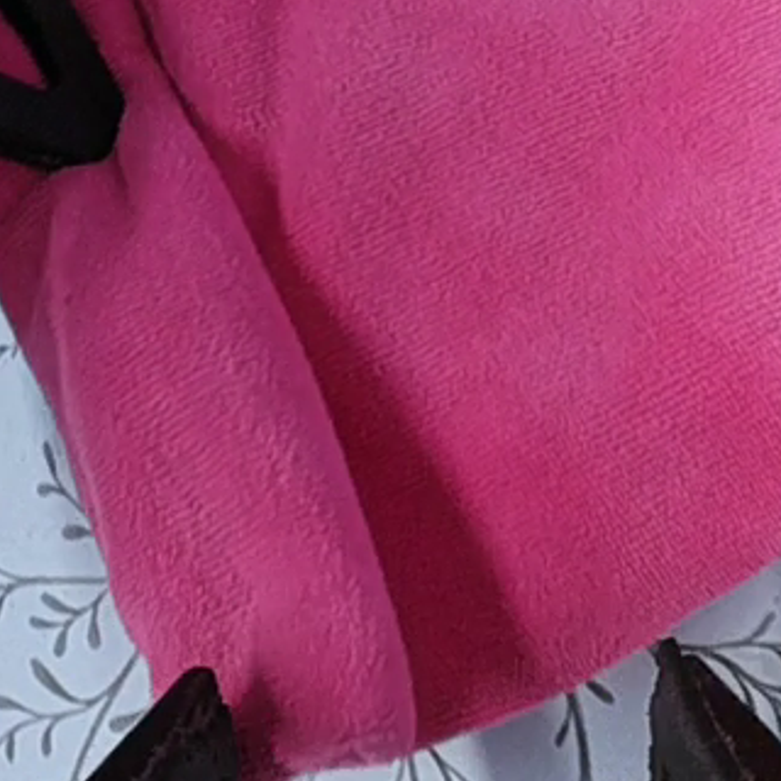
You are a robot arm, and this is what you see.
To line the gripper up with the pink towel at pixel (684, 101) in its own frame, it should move 4 cm to the right and 6 cm up.
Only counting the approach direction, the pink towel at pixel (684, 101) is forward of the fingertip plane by 5 cm.
